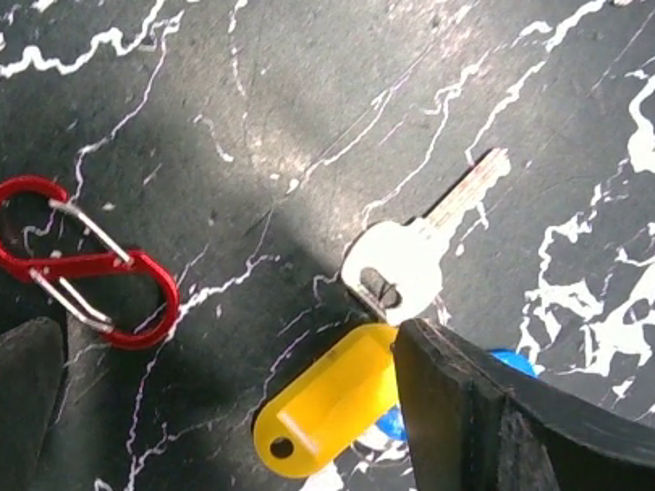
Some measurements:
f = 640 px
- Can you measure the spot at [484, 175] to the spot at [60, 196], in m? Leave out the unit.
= 0.104
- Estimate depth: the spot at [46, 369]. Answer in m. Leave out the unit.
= 0.129
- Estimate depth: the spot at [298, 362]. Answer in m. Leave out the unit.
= 0.164
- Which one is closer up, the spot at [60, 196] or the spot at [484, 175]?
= spot at [60, 196]
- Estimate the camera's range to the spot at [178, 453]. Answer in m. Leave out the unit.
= 0.159
